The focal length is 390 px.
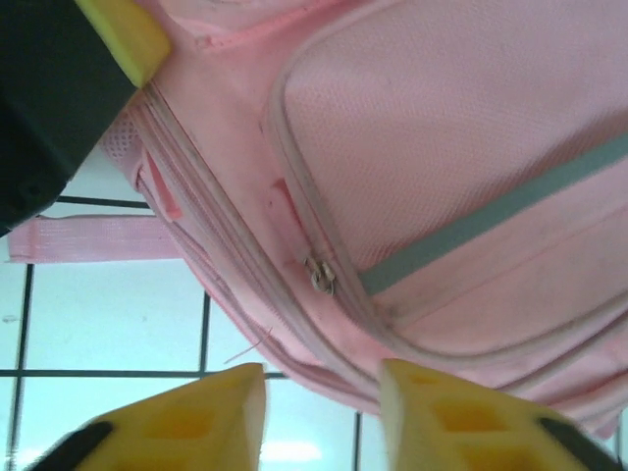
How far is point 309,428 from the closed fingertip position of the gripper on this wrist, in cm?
17.2

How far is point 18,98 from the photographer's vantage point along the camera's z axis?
0.336 ft

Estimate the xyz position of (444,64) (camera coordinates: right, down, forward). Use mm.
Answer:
(50, -67, 148)

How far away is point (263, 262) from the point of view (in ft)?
0.488

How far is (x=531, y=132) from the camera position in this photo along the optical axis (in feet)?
0.508

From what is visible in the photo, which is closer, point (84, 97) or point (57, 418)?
point (84, 97)

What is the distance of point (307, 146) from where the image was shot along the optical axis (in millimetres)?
139

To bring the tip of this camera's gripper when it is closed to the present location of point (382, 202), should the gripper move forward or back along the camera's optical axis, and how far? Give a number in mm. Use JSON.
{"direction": "forward", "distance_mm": 52}

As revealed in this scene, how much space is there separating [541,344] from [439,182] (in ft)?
0.266

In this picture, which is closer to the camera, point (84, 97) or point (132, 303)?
point (84, 97)

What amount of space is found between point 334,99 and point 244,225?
5.7 centimetres

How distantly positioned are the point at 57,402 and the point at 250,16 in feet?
0.743

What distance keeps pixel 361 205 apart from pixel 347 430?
170 mm

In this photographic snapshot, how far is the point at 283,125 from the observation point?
0.138 meters

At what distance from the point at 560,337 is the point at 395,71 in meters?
0.128

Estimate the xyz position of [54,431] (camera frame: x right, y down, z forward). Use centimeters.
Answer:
(-14.7, 10.8, 21.7)

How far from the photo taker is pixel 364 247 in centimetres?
14.4

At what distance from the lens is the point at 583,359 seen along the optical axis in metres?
0.181

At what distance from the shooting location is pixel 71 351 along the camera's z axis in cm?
22.0

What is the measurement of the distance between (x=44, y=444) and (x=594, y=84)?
1.077 ft

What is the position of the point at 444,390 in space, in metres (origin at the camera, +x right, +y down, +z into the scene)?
(0.025, 0.029, 0.073)

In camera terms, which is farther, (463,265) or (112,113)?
(463,265)

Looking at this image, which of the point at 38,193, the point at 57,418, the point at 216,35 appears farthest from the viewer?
the point at 57,418

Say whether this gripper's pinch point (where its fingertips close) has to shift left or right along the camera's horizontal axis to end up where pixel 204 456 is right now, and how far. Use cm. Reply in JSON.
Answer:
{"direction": "left", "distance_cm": 1.8}

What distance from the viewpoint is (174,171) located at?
149 mm

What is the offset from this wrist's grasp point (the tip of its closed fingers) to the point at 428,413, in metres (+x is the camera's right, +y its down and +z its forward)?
(0.018, -0.004, -0.026)

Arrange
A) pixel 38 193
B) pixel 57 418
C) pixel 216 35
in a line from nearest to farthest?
pixel 38 193
pixel 216 35
pixel 57 418
